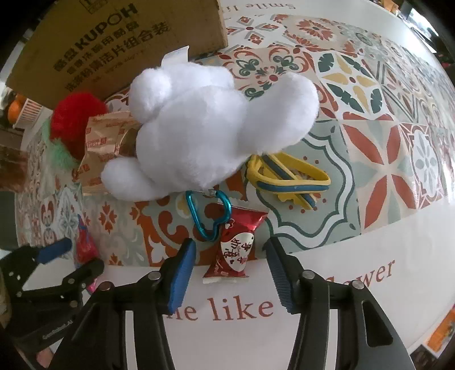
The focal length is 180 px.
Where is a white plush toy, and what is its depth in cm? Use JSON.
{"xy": [199, 130], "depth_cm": 7.6}
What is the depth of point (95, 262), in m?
0.120
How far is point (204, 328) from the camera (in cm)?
12.7
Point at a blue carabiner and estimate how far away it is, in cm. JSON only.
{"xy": [210, 236], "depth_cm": 12.9}
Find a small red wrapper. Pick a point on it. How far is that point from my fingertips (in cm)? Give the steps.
Where the fingertips would meet: at (231, 244), depth: about 12.9 cm
Small red wrapper: at (237, 231), depth: about 11.0 cm
Forward = object depth - fingertip depth = 11.0 - 12.9 = -1.9 cm
Right of the fingertips: about 0.4 cm
Down from the fingertips: about -1.4 cm
Straight-line distance = sqrt(forward^2 + right^2 + down^2) = sqrt((-1.9)^2 + 0.4^2 + (-1.4)^2) = 2.4 cm
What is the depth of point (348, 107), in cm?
12.0
